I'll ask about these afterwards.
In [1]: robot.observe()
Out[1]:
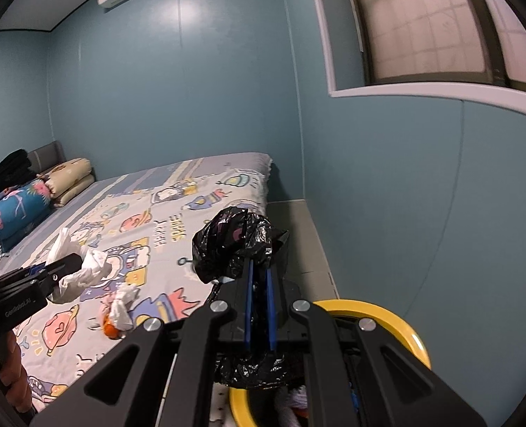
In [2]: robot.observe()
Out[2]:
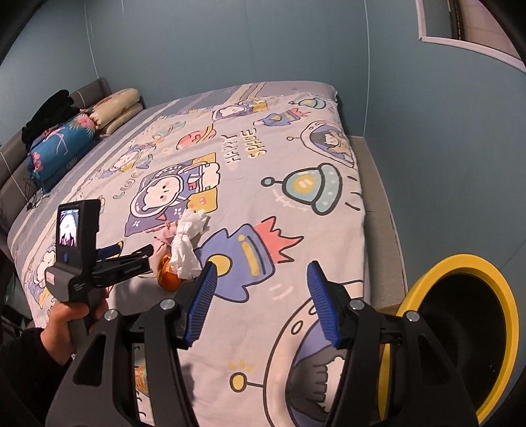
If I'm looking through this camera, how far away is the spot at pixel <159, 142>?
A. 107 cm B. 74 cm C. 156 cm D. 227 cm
B. 74 cm
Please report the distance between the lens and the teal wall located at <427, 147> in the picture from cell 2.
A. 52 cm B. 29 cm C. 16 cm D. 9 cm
A. 52 cm
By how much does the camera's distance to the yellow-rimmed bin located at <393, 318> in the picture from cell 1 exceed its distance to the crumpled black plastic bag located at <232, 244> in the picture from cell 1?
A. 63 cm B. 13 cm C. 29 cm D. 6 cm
B. 13 cm
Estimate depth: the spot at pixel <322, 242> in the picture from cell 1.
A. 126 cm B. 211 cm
A. 126 cm
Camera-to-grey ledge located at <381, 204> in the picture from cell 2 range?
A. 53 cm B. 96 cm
B. 96 cm
